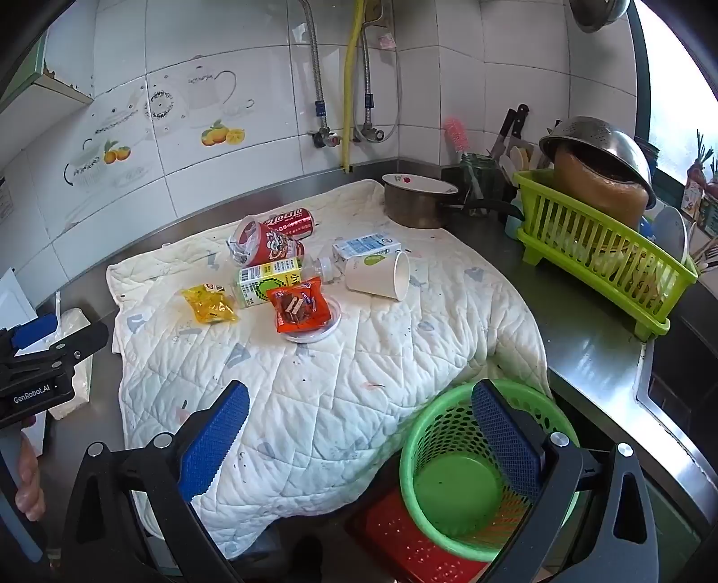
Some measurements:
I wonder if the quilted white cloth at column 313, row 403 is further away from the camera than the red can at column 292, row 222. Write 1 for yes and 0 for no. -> 0
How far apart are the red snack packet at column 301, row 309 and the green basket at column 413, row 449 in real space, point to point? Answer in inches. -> Looks like 9.3in.
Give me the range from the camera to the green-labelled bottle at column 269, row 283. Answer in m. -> It's about 0.412m away.
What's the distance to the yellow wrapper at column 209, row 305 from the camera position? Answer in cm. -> 38.4cm.
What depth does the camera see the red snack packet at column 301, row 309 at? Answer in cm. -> The depth is 36.7cm.
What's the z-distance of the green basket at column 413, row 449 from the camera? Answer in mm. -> 311mm.
